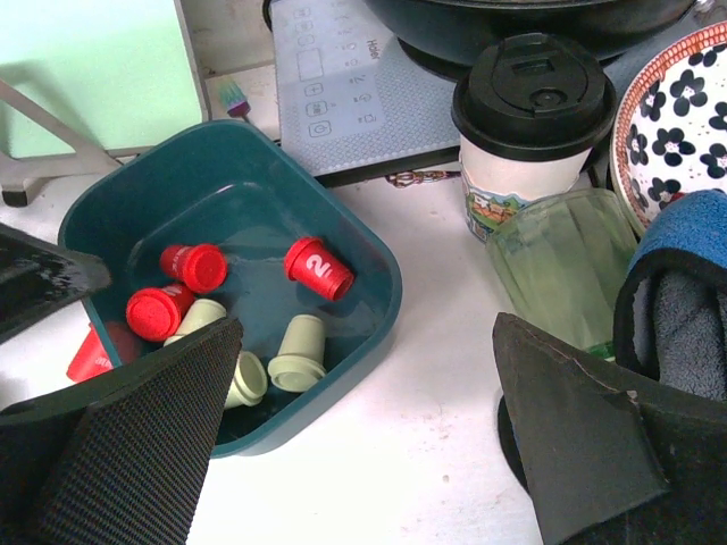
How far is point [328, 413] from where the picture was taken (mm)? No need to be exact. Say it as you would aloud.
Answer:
Two hundred eighty-three millimetres.
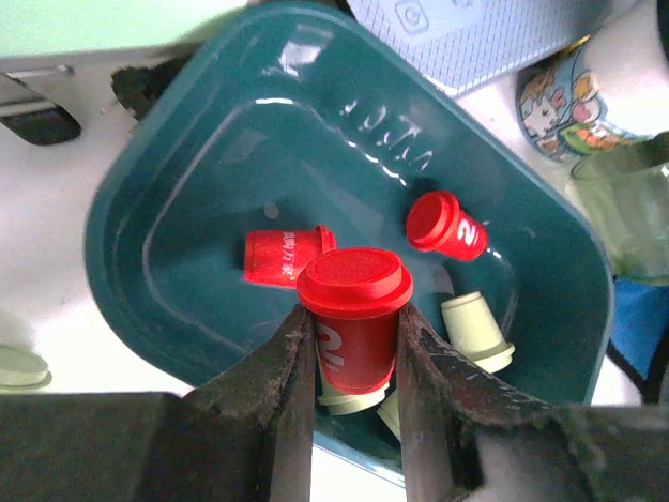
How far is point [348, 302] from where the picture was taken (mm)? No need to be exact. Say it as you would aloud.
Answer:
One hundred twenty millimetres.
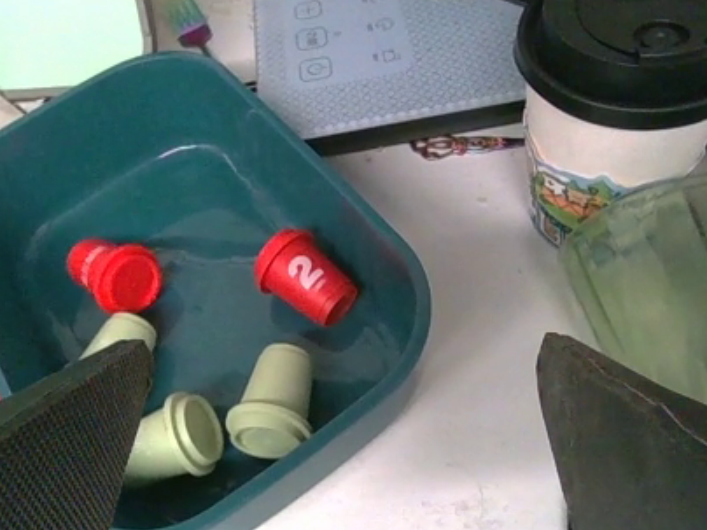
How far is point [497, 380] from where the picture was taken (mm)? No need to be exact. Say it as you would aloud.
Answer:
Three hundred seven millimetres.
